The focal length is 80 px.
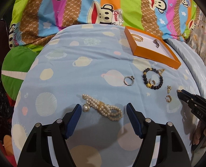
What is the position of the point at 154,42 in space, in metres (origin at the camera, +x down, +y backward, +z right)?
(-0.199, -0.300, 0.248)

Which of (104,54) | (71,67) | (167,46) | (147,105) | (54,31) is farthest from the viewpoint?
(54,31)

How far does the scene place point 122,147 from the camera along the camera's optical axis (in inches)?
3.65

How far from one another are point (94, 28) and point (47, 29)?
1.088 ft

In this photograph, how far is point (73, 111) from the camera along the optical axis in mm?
92

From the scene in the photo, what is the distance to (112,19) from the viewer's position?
351 mm

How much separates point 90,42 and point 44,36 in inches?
14.70

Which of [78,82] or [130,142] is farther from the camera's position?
[78,82]

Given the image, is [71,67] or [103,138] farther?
[71,67]

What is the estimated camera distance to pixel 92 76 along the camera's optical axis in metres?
0.16

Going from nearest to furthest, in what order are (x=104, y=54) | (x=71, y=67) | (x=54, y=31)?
(x=71, y=67), (x=104, y=54), (x=54, y=31)

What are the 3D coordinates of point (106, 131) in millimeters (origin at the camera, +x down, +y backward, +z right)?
(72, -106, 6)

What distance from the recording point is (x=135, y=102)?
13.5cm

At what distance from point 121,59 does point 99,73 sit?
7.3 cm

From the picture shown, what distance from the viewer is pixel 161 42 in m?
0.29

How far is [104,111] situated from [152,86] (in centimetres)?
11.5

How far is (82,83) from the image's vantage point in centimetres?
14.6

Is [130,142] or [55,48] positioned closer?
[130,142]

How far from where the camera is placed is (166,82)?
0.555ft

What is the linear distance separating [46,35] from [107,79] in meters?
0.48

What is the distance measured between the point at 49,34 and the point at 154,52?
542 millimetres

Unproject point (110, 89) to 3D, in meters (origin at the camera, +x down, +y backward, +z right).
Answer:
(0.011, -0.145, 0.014)

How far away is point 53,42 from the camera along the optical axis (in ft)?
0.71
